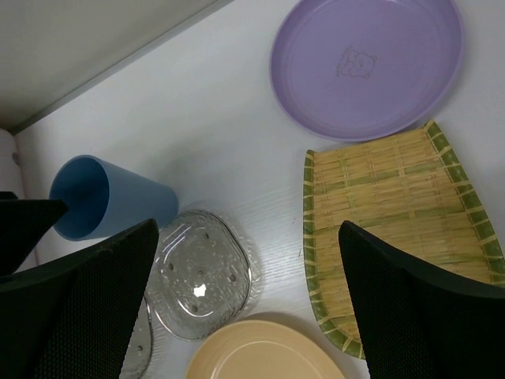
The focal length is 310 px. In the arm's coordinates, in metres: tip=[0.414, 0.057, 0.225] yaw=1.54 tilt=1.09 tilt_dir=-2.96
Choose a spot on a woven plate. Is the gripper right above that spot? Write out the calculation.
Woven plate: pixel (402, 185)
Going straight down, the gripper lands at: (323, 235)
Offset right in the image: about 0.078 m
Offset up in the image: about 0.048 m
Image right, in the arm's axes = (cos(yaw), sin(yaw)) = (cos(1.54), sin(1.54)) = (0.031, 1.000)
Image up, in the arm's axes = (-sin(yaw), cos(yaw)) = (-1.000, 0.031)
Move = offset right * image right + offset up * image up = 0.078 * (0.031, 1.000) + 0.048 * (-1.000, 0.031) = (-0.046, 0.079) m
Target = tip + move = (0.414, 0.057) + (-0.046, 0.079) = (0.368, 0.136) m
Length of the move = sqrt((-0.046)^2 + 0.079^2) = 0.091 m
Lined up (within 0.02 m)? 0.091 >= 0.02, so no
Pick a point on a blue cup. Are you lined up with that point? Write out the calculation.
Blue cup: pixel (111, 187)
Going straight down, the gripper lands at: (323, 235)
Offset right in the image: about -0.179 m
Offset up in the image: about 0.043 m
Image right, in the arm's axes = (cos(yaw), sin(yaw)) = (cos(1.54), sin(1.54)) = (0.031, 1.000)
Image up, in the arm's axes = (-sin(yaw), cos(yaw)) = (-1.000, 0.031)
Move = offset right * image right + offset up * image up = -0.179 * (0.031, 1.000) + 0.043 * (-1.000, 0.031) = (-0.049, -0.178) m
Target = tip + move = (0.414, 0.057) + (-0.049, -0.178) = (0.365, -0.121) m
Length of the move = sqrt((-0.049)^2 + (-0.178)^2) = 0.185 m
Lined up (within 0.02 m)? 0.185 >= 0.02, so no
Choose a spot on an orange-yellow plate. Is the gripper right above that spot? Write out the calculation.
Orange-yellow plate: pixel (253, 349)
Going straight down, the gripper lands at: (323, 235)
Offset right in the image: about -0.084 m
Offset up in the image: about -0.124 m
Image right, in the arm's axes = (cos(yaw), sin(yaw)) = (cos(1.54), sin(1.54)) = (0.031, 1.000)
Image up, in the arm's axes = (-sin(yaw), cos(yaw)) = (-1.000, 0.031)
Move = offset right * image right + offset up * image up = -0.084 * (0.031, 1.000) + (-0.124) * (-1.000, 0.031) = (0.121, -0.088) m
Target = tip + move = (0.414, 0.057) + (0.121, -0.088) = (0.535, -0.031) m
Length of the move = sqrt(0.121^2 + (-0.088)^2) = 0.150 m
Lined up (within 0.02 m)? 0.150 >= 0.02, so no
